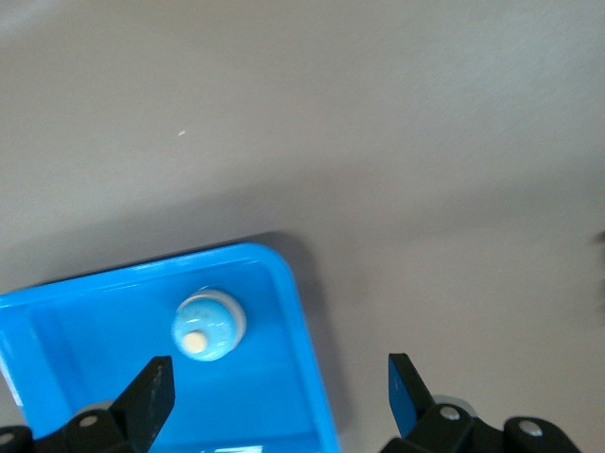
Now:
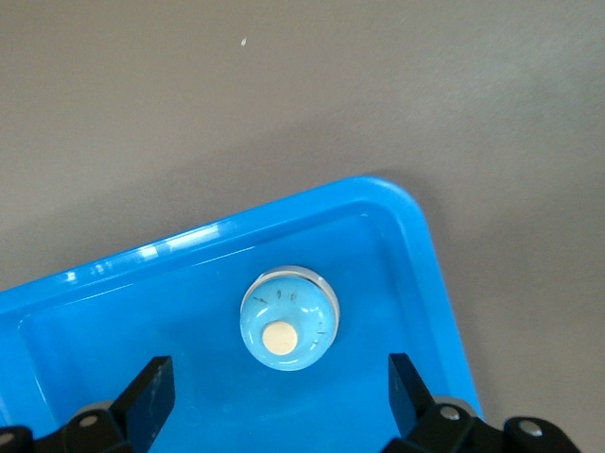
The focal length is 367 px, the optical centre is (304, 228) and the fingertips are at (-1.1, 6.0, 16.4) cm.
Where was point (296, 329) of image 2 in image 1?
[206, 336]
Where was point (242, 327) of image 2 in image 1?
[172, 332]
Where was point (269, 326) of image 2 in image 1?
[189, 334]
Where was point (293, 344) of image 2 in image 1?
[204, 347]
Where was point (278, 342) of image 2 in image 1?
[194, 344]
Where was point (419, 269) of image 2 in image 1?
[288, 307]
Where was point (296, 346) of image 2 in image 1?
[206, 348]
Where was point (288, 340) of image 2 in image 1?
[201, 343]
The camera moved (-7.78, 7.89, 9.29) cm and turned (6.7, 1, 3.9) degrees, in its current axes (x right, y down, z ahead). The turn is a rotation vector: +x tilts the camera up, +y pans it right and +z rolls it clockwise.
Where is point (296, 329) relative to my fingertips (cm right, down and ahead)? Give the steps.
Same point in image 1: (206, 336)
Lens distortion: small
With the camera's turn undone = (206, 336) rotated by (-6.7, -1, -3.9) degrees = (204, 392)
Parallax in x = 204 - 296 = -92 px
Pixels from centre = 204 - 304 = -100 px
Depth = (focal length * move right - pixels from centre * move ahead) / parallax = (367 * (-7.78) - (-100) * 9.29) / (-92) = (-2855.26 - (-929)) / (-92) = -1926.26 / (-92) = 20.9 cm
Right of the camera = (x - centre x) * depth / focal length = (296 - 304) * 20.9 / 367 = -0.5 cm
Down from the camera = (y - centre y) * depth / focal length = (329 - 228) * 20.9 / 367 = 5.8 cm
From the fingertips = (right, down, depth) - fingertips = (-0.5, 5.8, 20.9) - (-1.1, 6.0, 16.4) = (0.6, -0.2, 4.5) cm
Between the fingers? no
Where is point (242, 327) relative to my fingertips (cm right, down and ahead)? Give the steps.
Same point in image 1: (172, 332)
Lens distortion: small
With the camera's turn undone = (172, 332) rotated by (-6.7, -1, -3.9) degrees = (168, 391)
Parallax in x = 168 - 242 = -74 px
Pixels from centre = 168 - 304 = -136 px
Depth = (focal length * move right - pixels from centre * move ahead) / parallax = (367 * (-7.78) - (-136) * 9.29) / (-74) = (-2855.26 - (-1263.44)) / (-74) = -1591.82 / (-74) = 21.5 cm
Right of the camera = (x - centre x) * depth / focal length = (242 - 304) * 21.5 / 367 = -3.6 cm
Down from the camera = (y - centre y) * depth / focal length = (327 - 228) * 21.5 / 367 = 5.8 cm
From the fingertips = (right, down, depth) - fingertips = (-3.6, 5.8, 21.5) - (-1.1, 6.0, 16.4) = (-2.5, -0.2, 5.1) cm
Between the fingers? no
